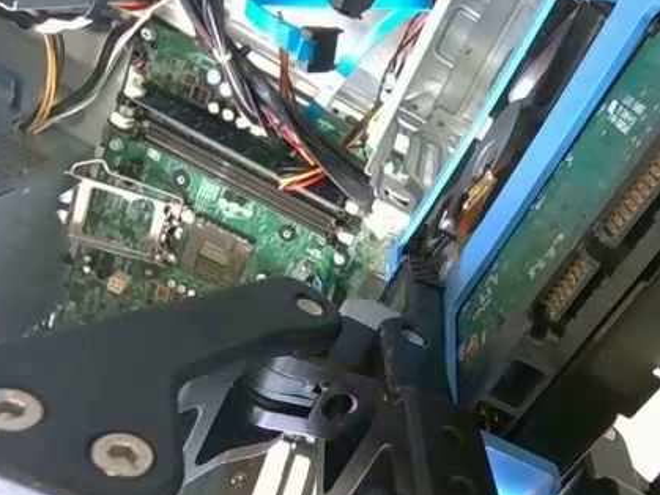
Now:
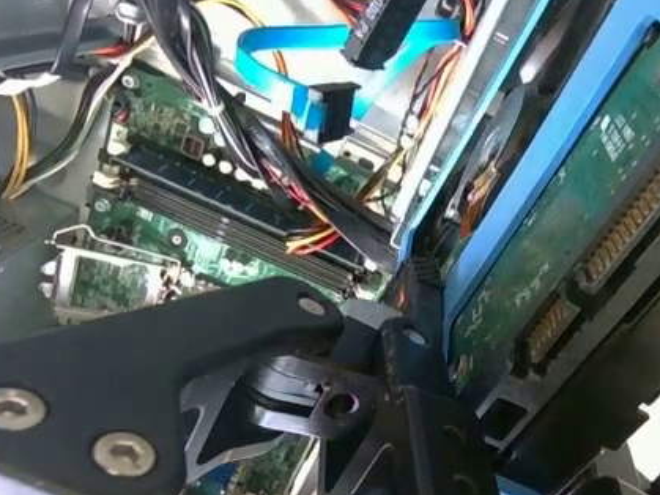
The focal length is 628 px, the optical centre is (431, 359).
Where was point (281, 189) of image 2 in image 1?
[276, 133]
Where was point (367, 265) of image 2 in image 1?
[349, 208]
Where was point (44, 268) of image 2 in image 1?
[62, 197]
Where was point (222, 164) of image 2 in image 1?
[225, 112]
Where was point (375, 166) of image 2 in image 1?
[358, 120]
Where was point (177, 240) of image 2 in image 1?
[181, 180]
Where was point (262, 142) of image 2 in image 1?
[262, 90]
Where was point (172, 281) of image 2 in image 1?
[174, 217]
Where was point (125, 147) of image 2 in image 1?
[140, 91]
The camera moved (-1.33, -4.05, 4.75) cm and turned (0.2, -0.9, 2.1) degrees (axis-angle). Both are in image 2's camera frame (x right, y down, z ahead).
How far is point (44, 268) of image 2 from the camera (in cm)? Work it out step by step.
Same point in image 1: (62, 197)
Lens distortion: small
Corrected for the turn = (62, 197) rotated by (-0.2, 0.9, -2.1) degrees = (70, 214)
Parallax in y = 214 - 268 = -54 px
Pixels from centre = 214 - 359 = -145 px
Depth = (focal length * move down - pixels from centre * move ahead) / parallax = (628 * (-4.05) - (-145) * 4.75) / (-54) = (-2543.4 - (-688.75)) / (-54) = -1854.65 / (-54) = 34.3 cm
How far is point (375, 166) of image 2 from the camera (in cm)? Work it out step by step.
Same point in image 1: (358, 120)
Lens distortion: small
Corrected for the turn = (358, 120) rotated by (-0.2, 0.9, -2.1) degrees = (359, 126)
Parallax in y = 126 - 166 = -40 px
Pixels from centre = 126 - 359 = -233 px
Depth = (focal length * move down - pixels from centre * move ahead) / parallax = (628 * (-4.05) - (-233) * 4.75) / (-40) = (-2543.4 - (-1106.75)) / (-40) = -1436.65 / (-40) = 35.9 cm
